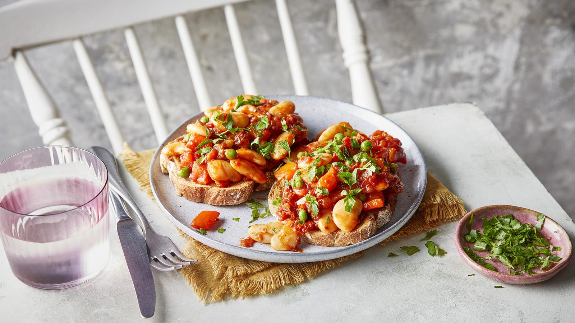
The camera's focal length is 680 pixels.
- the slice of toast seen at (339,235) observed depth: 61 centimetres.
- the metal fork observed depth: 62 centimetres.
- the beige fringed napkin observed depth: 60 centimetres.
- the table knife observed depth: 60 centimetres.
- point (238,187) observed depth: 67 centimetres.
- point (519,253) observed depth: 59 centimetres.
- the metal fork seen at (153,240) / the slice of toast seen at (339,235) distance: 17 centimetres.
